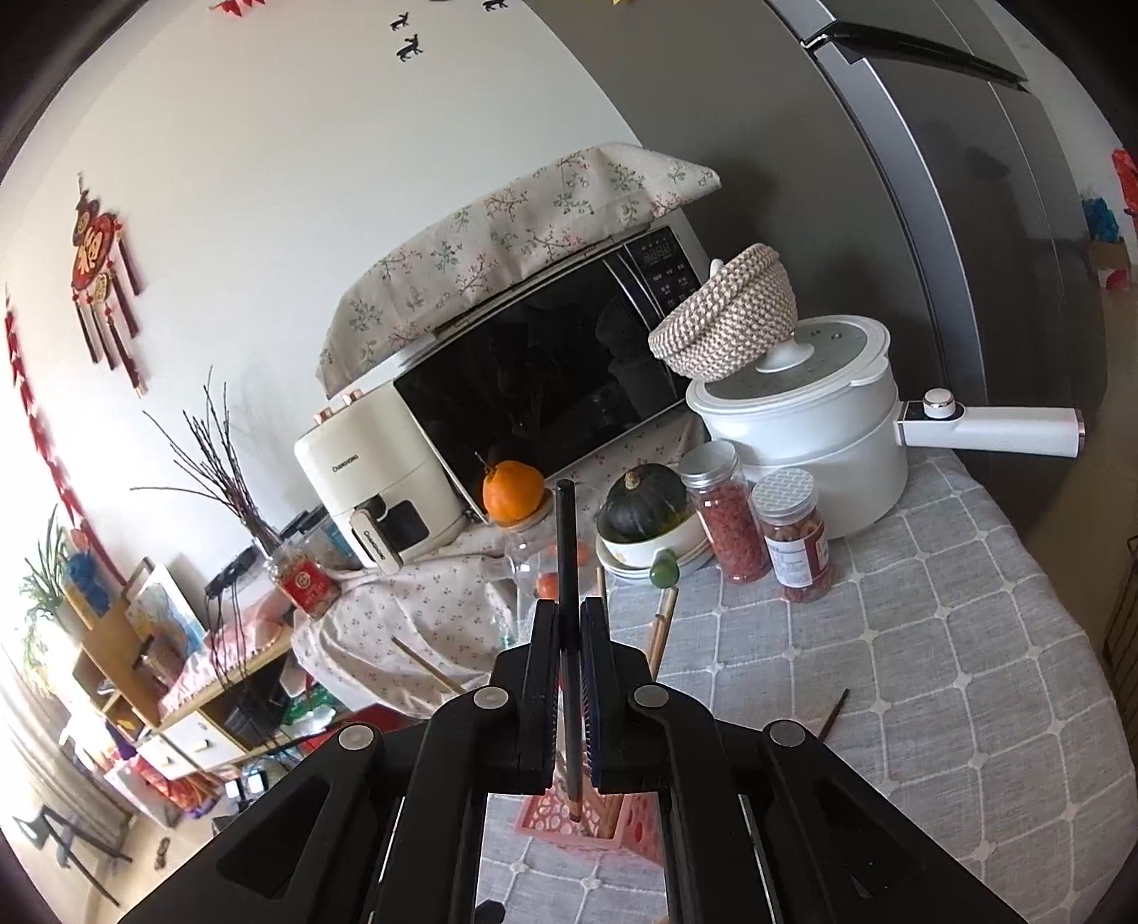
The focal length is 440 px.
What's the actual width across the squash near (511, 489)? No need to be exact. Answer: 8 cm.
